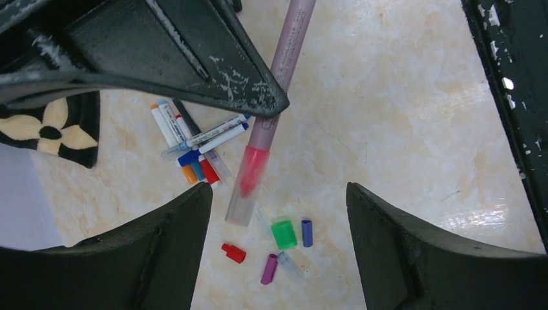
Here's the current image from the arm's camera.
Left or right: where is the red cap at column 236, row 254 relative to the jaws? left
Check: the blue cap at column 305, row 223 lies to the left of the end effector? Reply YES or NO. NO
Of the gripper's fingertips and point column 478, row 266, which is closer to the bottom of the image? point column 478, row 266
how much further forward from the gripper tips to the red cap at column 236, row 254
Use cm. 5.5 cm
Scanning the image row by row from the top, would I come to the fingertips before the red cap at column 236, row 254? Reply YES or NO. YES
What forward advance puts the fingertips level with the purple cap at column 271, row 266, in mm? 38 mm
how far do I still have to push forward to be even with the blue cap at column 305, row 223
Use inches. 2.8 in
